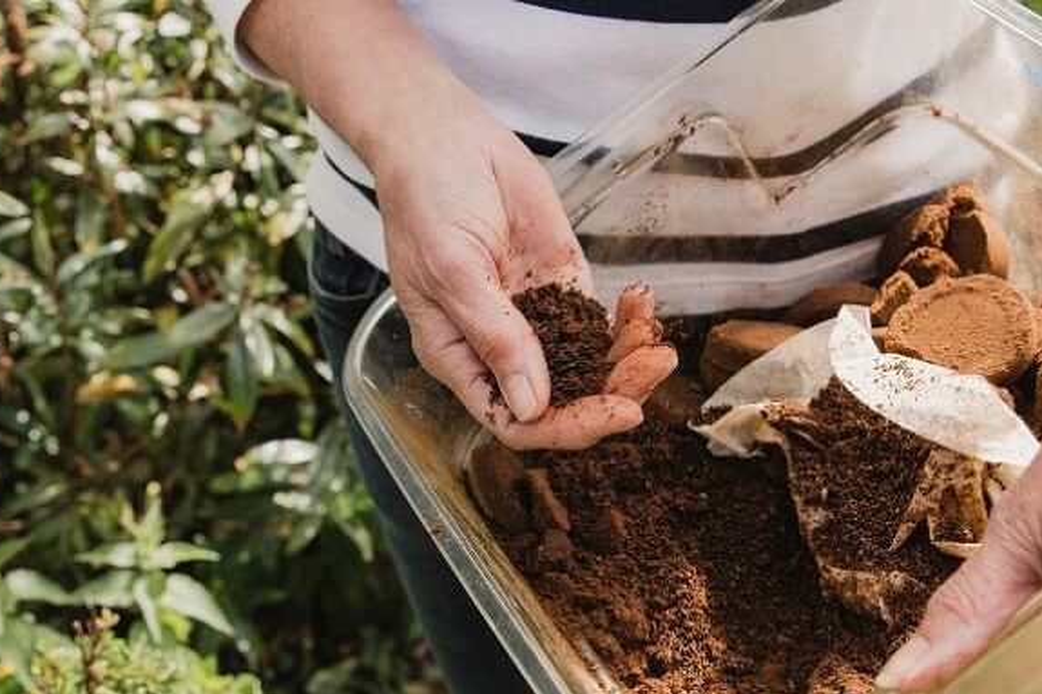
Looking at this photo, what's the depth of the paper coffee filter? Answer: Its depth is about 93.5 cm.
Looking at this photo, what's the depth of the compressed coffee puck @ <966, 327>? Answer: Its depth is about 96.0 cm.
Looking at this photo, what's the depth of pixel <530, 589>? Answer: Its depth is about 95.1 cm.
Looking at this photo, what's the depth of pixel <568, 136>? Answer: Its depth is about 108.9 cm.
